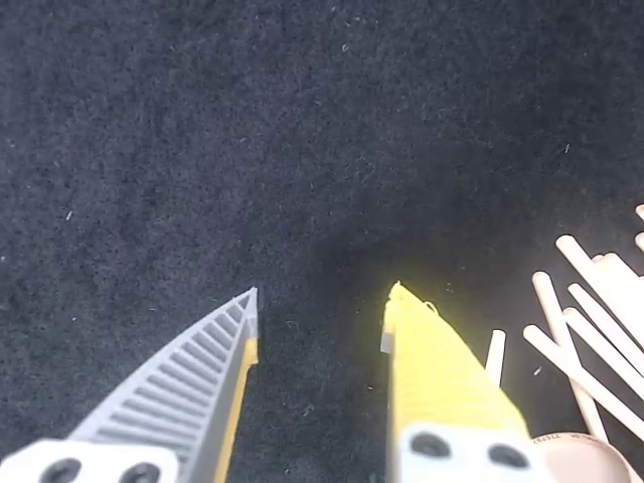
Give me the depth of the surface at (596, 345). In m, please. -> Roughly 0.16 m.
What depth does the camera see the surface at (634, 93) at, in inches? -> Roughly 6 in.
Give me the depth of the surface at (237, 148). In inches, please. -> Roughly 6 in.
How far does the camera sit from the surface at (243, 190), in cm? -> Roughly 15 cm.
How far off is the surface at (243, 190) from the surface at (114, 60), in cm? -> Roughly 5 cm.
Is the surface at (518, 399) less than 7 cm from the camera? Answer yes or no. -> No.
